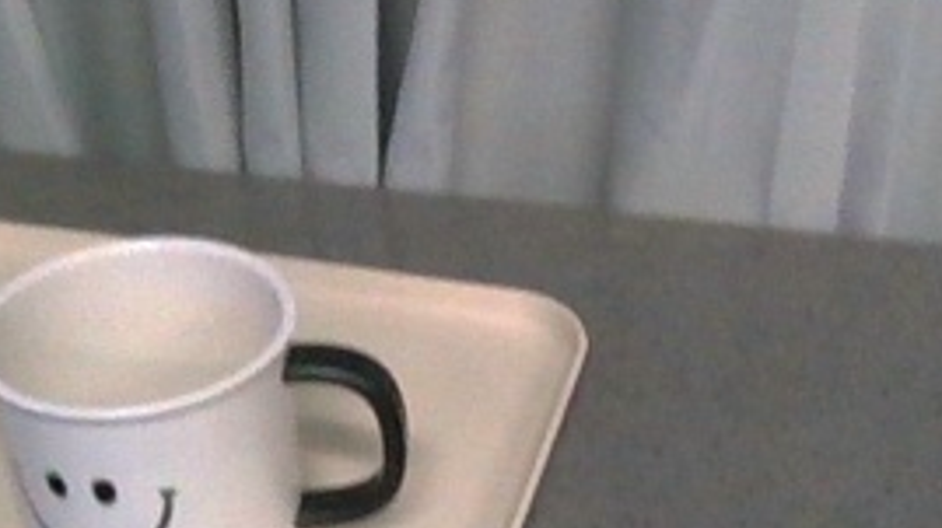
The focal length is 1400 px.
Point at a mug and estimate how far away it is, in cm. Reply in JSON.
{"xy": [138, 361], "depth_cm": 46.6}
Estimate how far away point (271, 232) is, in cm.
65.0
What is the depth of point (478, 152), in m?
0.673
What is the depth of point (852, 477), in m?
0.487
